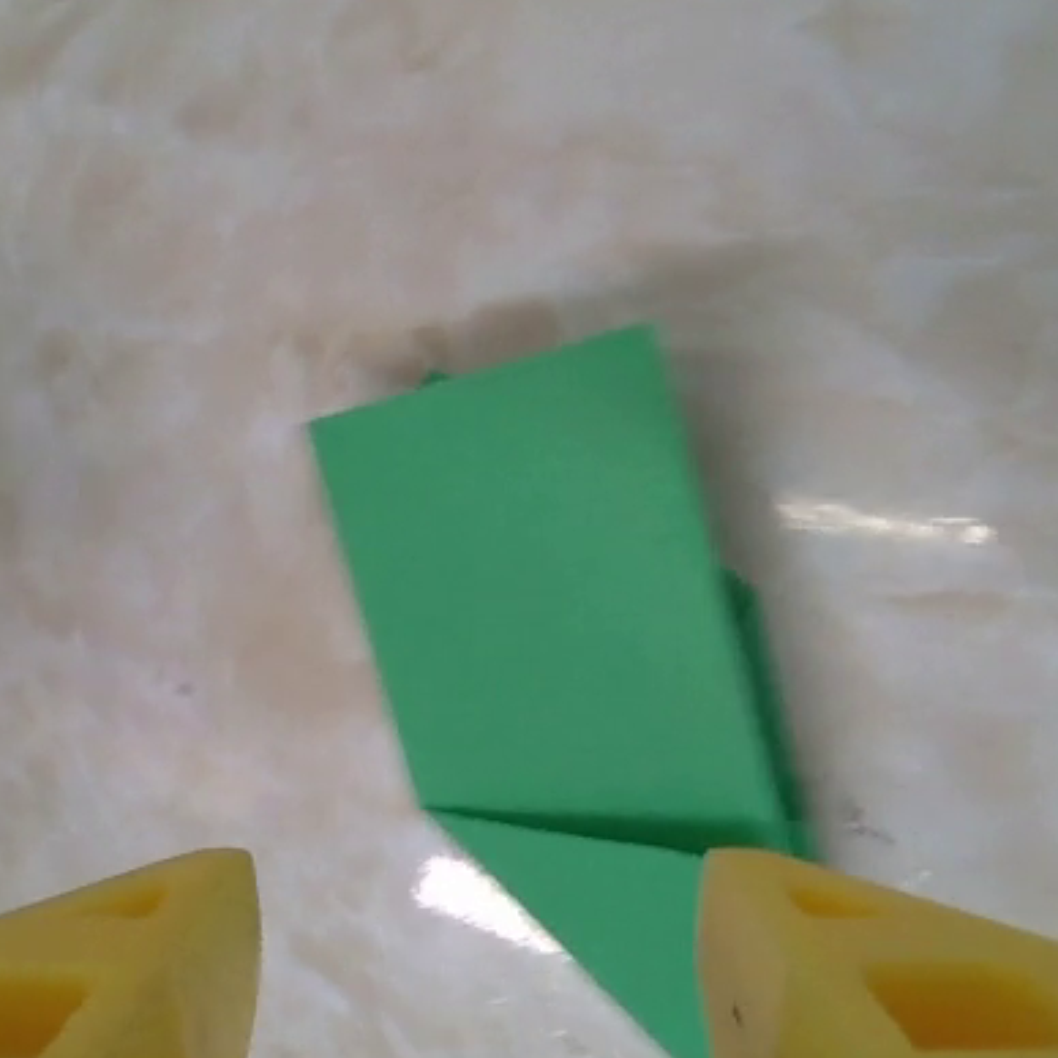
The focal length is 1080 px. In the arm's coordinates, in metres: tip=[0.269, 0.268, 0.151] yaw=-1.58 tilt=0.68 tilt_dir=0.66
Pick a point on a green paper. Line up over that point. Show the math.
Green paper: at (617, 903)
Going straight down, the gripper lands at: (786, 707)
Offset right in the picture ≈ -0.034 m
Offset up in the picture ≈ -0.040 m
Picture right, in the arm's axes = (cos(yaw), sin(yaw)) = (cos(-1.58), sin(-1.58)) = (-0.009, -1.000)
Picture up, in the arm's axes = (-sin(yaw), cos(yaw)) = (1.000, -0.009)
Move = offset right · picture right + offset up · picture up = -0.034 · (-0.009, -1.000) + (-0.040) · (1.000, -0.009) = (-0.040, 0.034) m
New position = tip + move = (0.269, 0.268) + (-0.040, 0.034) = (0.229, 0.302) m
Distance to move = √((-0.040)² + 0.034²) = 0.052 m
Lined up to begin with (within 0.02 m)? 0.052 ≥ 0.02, so no
